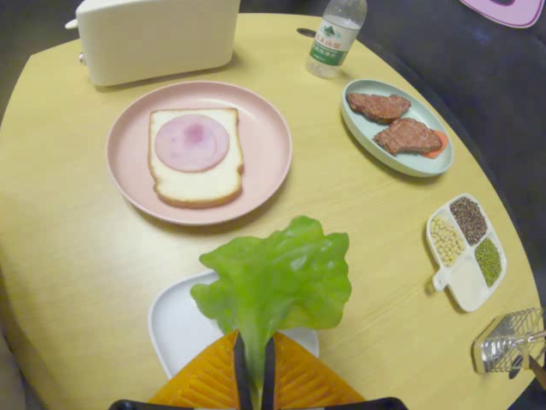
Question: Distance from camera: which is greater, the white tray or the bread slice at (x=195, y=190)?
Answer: bread slice

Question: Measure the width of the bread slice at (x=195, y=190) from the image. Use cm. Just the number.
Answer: 9.8

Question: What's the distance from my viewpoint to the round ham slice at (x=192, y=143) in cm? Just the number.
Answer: 27.9

